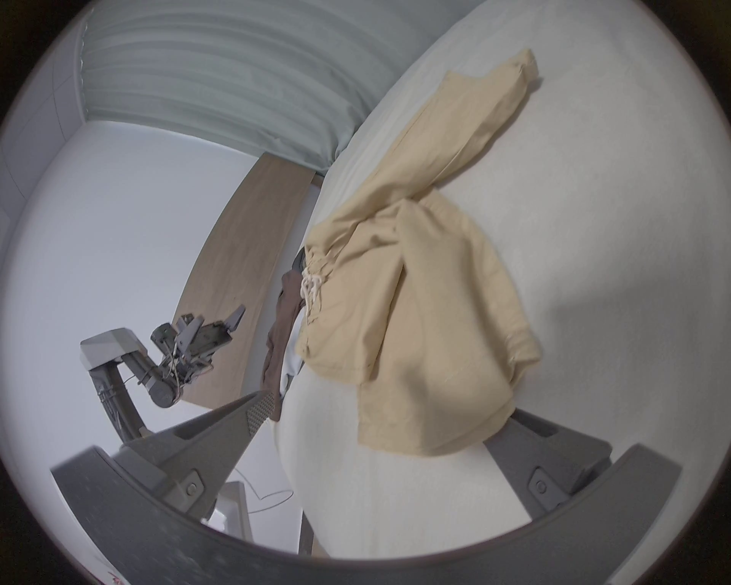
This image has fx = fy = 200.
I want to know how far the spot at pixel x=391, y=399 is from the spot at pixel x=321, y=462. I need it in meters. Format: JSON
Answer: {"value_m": 0.17}
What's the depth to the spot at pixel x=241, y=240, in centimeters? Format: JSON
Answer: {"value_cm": 90}
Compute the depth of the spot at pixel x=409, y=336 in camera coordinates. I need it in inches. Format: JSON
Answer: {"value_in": 6}
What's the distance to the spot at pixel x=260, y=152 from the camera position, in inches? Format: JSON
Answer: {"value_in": 42}
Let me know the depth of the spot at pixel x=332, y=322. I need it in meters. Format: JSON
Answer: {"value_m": 0.30}
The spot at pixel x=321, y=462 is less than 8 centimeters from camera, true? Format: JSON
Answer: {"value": false}
